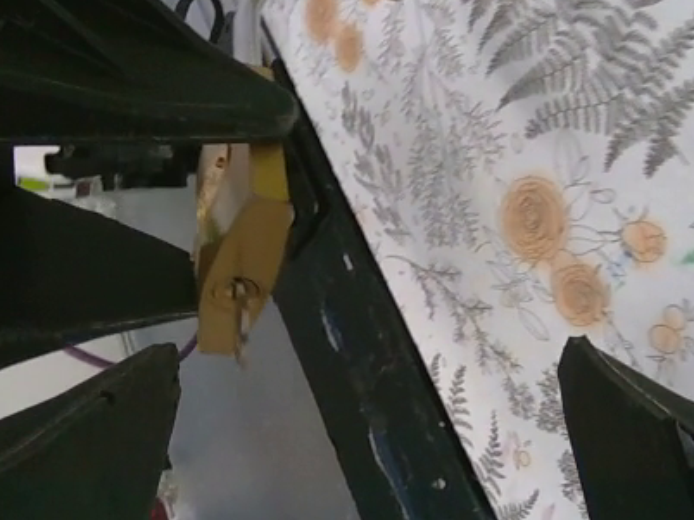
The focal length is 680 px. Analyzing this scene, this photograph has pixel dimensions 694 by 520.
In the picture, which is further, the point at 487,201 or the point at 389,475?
the point at 389,475

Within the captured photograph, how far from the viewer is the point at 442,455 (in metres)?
0.385

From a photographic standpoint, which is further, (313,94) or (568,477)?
(313,94)

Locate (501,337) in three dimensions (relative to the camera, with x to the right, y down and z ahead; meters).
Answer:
(0.076, 0.038, 0.330)

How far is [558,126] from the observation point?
11.38 inches

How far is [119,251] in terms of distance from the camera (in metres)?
0.211

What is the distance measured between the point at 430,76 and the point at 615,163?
0.122m

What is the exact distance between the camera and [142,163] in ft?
1.410

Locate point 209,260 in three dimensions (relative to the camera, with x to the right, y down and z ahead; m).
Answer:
(-0.035, 0.000, 0.174)

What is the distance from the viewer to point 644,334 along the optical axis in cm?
26.4

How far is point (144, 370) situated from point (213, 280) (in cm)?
5.1

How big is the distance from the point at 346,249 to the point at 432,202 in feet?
0.315

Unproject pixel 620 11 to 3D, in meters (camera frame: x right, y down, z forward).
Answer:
(0.107, -0.097, 0.259)

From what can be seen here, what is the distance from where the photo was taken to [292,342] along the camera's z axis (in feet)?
1.696

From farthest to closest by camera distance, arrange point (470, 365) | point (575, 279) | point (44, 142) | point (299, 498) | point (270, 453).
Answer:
point (270, 453)
point (299, 498)
point (470, 365)
point (575, 279)
point (44, 142)

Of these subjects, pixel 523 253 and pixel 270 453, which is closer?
pixel 523 253

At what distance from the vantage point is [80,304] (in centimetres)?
19.4

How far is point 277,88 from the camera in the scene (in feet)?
0.543

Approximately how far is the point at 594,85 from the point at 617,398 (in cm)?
19.5

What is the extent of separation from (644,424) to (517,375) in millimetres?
229

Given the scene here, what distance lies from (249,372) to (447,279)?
0.282 m

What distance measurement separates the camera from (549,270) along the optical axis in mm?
301

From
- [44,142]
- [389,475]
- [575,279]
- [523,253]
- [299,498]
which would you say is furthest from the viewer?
[299,498]
